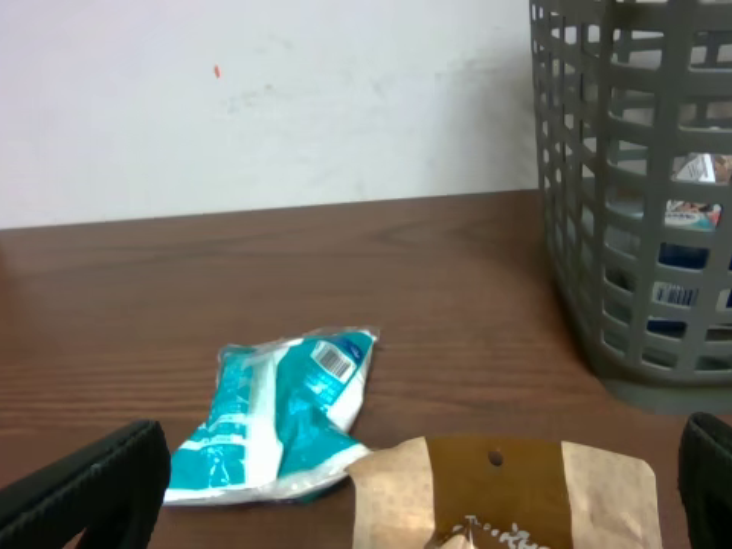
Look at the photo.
From the camera, how far is the surface at <246, 159>? (Unit: millimetres) Answer in JSON.
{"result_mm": 613}
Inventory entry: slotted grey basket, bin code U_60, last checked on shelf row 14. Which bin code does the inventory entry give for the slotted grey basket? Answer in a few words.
U_60
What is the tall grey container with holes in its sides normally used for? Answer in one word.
Storage
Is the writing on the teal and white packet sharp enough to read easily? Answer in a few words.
No, it's too blurry
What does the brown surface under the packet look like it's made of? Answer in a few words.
Wood or wood laminate
